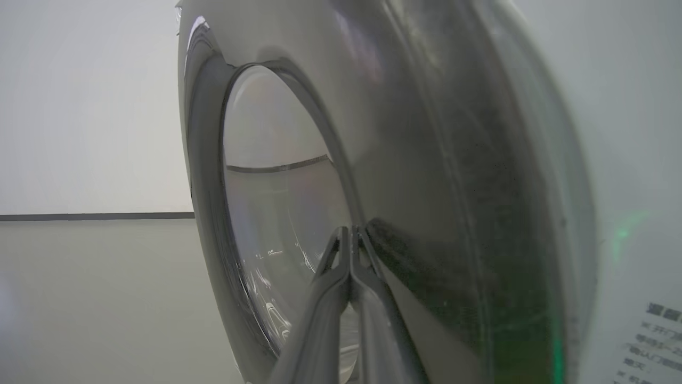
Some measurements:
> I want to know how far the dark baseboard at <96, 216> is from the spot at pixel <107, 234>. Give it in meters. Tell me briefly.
Roughly 0.153 m in a straight line.
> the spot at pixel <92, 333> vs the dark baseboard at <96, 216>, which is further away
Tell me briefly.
The dark baseboard at <96, 216> is the more distant one.
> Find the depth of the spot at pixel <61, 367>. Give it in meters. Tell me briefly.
It's 0.554 m away.
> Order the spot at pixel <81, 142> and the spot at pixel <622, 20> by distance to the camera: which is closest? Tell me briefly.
The spot at pixel <622, 20> is the nearer one.
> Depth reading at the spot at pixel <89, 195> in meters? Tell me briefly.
It's roughly 1.179 m from the lens.
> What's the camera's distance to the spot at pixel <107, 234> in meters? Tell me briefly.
Looks like 1.181 m.
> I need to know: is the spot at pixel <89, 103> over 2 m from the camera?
nope
